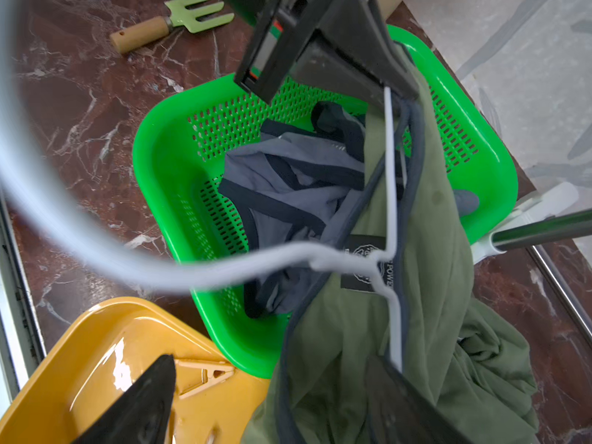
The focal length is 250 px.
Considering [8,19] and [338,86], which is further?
[8,19]

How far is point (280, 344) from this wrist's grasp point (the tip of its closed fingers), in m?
0.14

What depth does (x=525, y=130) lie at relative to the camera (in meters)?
0.46

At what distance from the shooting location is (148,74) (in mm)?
337

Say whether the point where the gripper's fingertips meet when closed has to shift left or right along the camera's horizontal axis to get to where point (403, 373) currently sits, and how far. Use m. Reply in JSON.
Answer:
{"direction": "right", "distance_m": 0.084}

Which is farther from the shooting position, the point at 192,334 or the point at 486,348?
the point at 486,348

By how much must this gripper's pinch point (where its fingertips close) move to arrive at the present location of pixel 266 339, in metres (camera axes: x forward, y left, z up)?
(0.136, 0.019, -0.051)

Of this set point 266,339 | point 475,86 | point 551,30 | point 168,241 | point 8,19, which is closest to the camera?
point 168,241

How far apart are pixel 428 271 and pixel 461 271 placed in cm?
3.9

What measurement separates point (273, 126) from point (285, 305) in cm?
20.5

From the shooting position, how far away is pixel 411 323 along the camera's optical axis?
0.18 metres

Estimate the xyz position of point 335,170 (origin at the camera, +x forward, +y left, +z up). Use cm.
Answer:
(22.0, -3.2, 4.2)

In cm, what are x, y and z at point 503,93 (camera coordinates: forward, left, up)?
(46.6, -34.8, 20.3)

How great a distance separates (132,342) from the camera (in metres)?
0.25

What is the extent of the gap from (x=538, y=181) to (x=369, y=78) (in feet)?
1.59

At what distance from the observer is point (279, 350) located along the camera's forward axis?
21.3cm

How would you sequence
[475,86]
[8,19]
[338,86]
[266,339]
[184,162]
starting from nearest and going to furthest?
[338,86] → [266,339] → [184,162] → [8,19] → [475,86]

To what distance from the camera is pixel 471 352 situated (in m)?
0.29

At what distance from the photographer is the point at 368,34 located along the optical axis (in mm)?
132

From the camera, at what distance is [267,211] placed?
23.3cm

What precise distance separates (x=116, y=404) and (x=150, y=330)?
0.23 metres

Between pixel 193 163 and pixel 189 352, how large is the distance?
0.662 ft

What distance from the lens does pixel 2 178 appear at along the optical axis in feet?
0.83

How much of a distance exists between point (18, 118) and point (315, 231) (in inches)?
15.37

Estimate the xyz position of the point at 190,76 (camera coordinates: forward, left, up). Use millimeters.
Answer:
(353, 156, 199)

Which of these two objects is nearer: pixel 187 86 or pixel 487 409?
pixel 487 409

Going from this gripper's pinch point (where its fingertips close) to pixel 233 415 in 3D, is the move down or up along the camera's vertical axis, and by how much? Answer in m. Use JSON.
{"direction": "down", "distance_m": 0.138}
